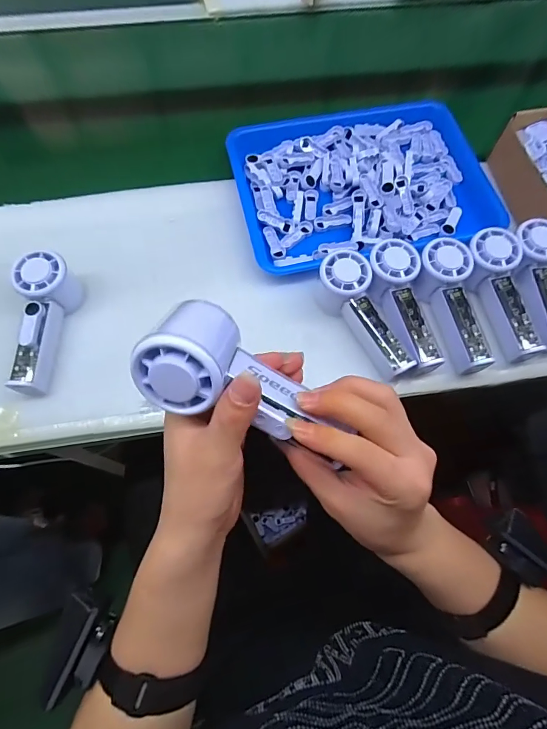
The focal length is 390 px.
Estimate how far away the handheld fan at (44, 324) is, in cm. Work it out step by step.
Opposite edges: (46, 250), (38, 397)
Actual size ≈ 16.1 cm
Size in the image = √((46 - 38)² + (397 - 250)²) = 147 px
Distance = focal length × actual size / size in the image = 390 × 16.1 / 147 = 42.7 cm
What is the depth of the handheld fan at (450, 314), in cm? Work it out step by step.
Opposite edges: (436, 239), (465, 374)
Actual size ≈ 16.0 cm
Size in the image = √((465 - 436)² + (374 - 239)²) = 138 px
Distance = focal length × actual size / size in the image = 390 × 16.0 / 138 = 45.2 cm
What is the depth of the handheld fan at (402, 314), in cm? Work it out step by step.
Opposite edges: (385, 239), (417, 374)
Actual size ≈ 15.8 cm
Size in the image = √((417 - 385)² + (374 - 239)²) = 139 px
Distance = focal length × actual size / size in the image = 390 × 15.8 / 139 = 44.3 cm
